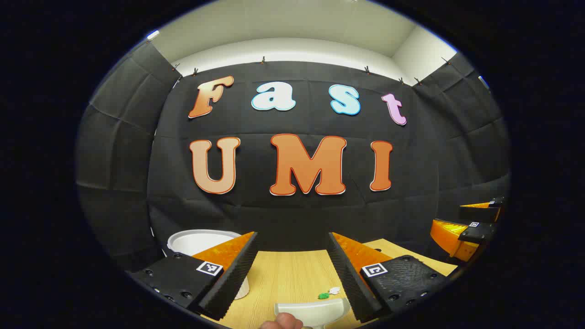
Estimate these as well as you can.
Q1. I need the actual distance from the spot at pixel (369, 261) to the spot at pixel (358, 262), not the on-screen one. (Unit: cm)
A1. My estimate is 0.7 cm.

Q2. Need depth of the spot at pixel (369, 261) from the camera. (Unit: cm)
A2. Roughly 6.7 cm from the viewpoint.

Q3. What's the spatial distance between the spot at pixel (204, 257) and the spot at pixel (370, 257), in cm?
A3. approx 11.5 cm

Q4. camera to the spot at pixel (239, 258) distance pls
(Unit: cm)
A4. It's roughly 7.7 cm from the lens.

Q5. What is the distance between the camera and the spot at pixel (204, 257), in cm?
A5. The depth is 6.8 cm.

